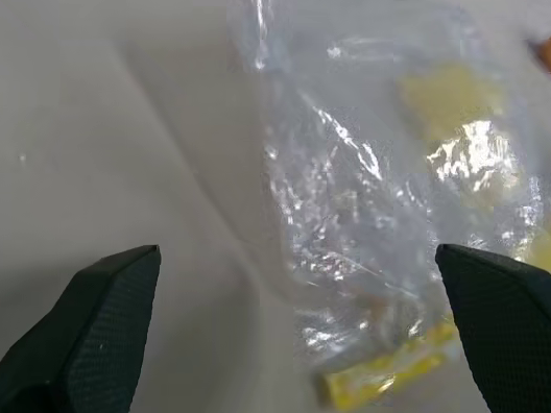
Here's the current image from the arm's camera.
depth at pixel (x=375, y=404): 14 centimeters
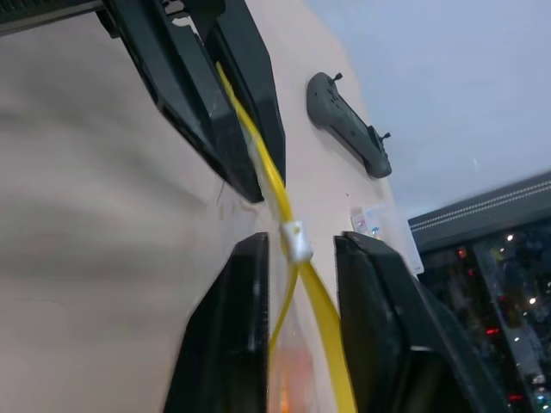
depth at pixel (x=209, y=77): 9 centimeters
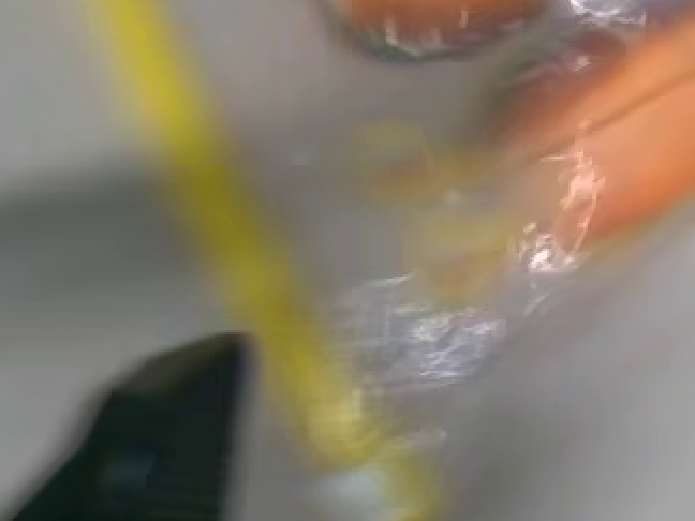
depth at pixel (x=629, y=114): 17 centimeters
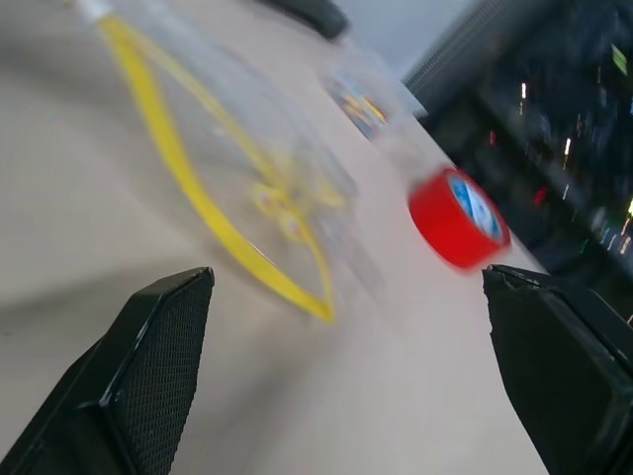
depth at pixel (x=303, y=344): 19 centimeters
